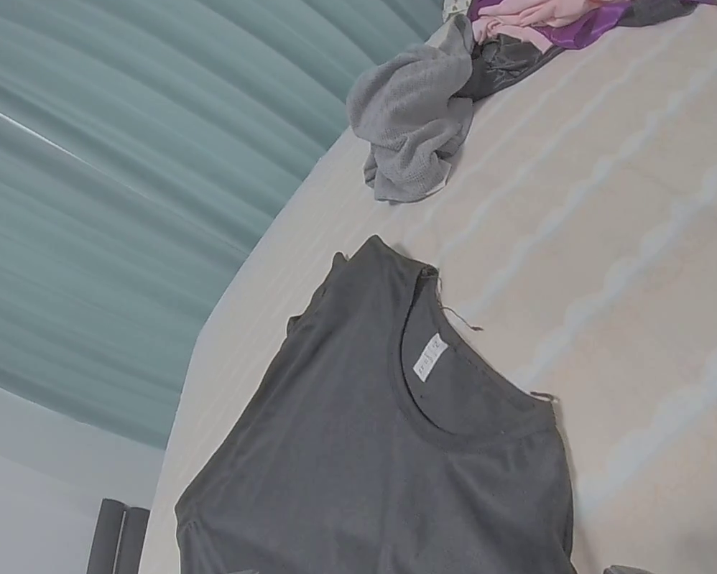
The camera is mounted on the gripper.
Estimate the camera's range to the point at (450, 124).
Answer:
It's about 446 millimeters away.
which one closer to camera, the point at (588, 457) or the point at (628, 241)?
Answer:
Should be the point at (588, 457).
The point at (701, 111) further away than the point at (652, 430)? (Y/N)
Answer:
Y
Depth reading at the point at (527, 286)?
Answer:
Estimated at 227 millimeters.
